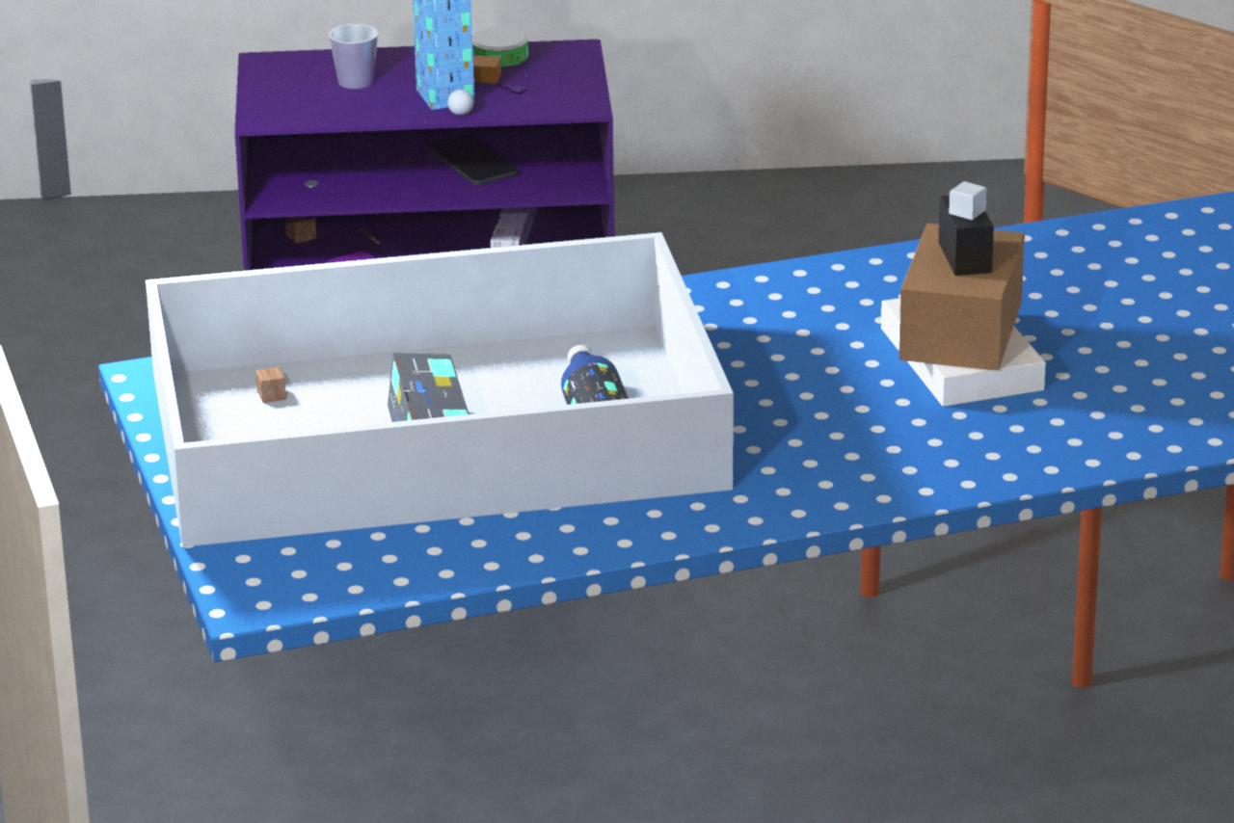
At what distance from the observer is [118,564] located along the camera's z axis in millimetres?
5672

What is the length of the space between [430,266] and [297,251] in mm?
1362

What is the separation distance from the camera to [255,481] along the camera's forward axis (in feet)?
13.12

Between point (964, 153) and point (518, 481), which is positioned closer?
point (518, 481)

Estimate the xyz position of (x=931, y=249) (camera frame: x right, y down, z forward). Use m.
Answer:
(0.362, -0.187, 4.332)

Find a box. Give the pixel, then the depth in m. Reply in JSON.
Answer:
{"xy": [960, 305], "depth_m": 4.237}

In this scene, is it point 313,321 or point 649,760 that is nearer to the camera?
point 313,321

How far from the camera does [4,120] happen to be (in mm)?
6718

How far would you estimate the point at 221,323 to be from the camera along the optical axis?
4.34 meters

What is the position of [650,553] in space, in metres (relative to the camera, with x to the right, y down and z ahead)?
(0.035, 0.151, 3.997)

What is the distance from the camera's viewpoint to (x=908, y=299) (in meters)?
4.25

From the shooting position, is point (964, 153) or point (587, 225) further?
point (964, 153)

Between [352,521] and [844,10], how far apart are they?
113.77 inches

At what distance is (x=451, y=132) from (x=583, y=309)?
1373 mm

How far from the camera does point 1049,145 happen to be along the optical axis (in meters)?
5.52

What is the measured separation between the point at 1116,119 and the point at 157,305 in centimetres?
172.5

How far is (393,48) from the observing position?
18.671ft

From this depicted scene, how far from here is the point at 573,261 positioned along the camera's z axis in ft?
14.39
